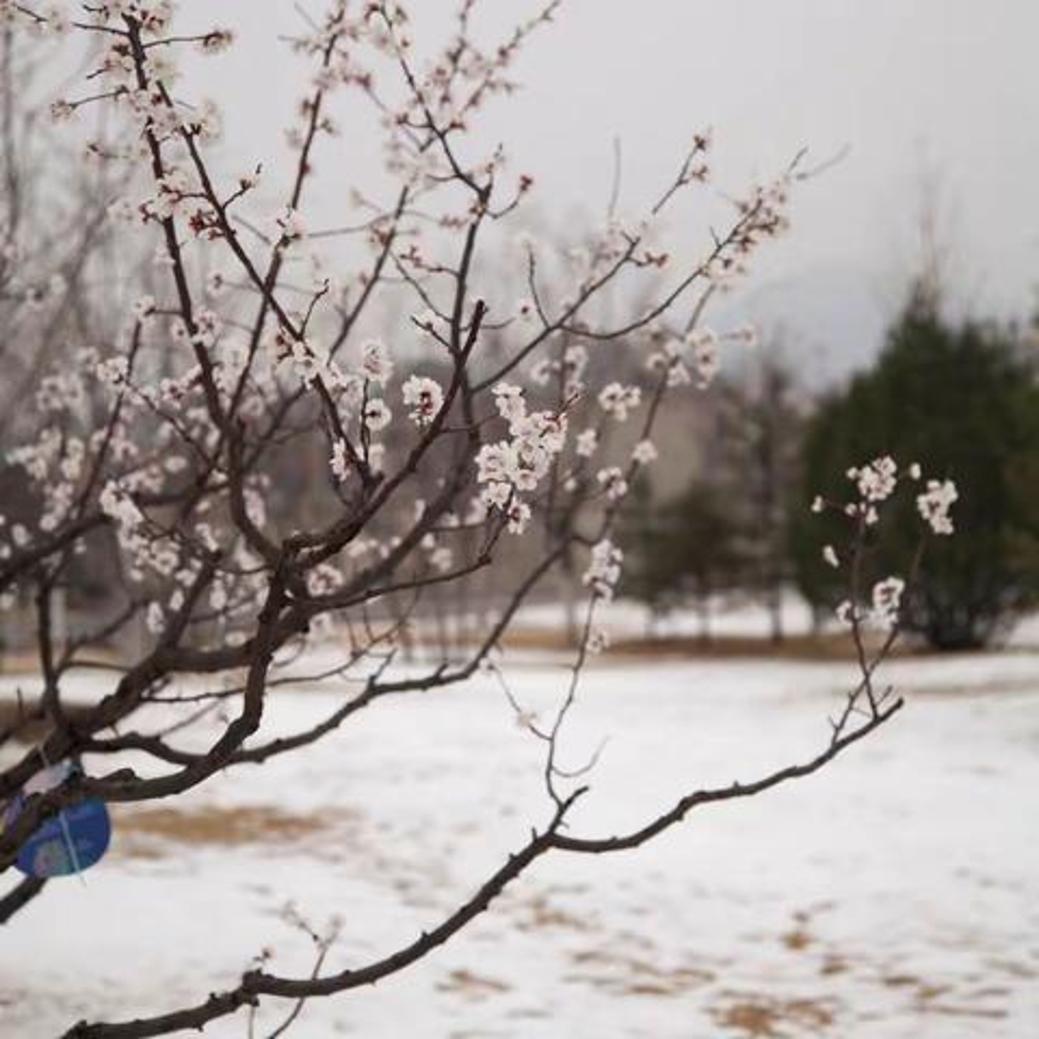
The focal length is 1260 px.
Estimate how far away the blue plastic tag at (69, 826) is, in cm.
337.1
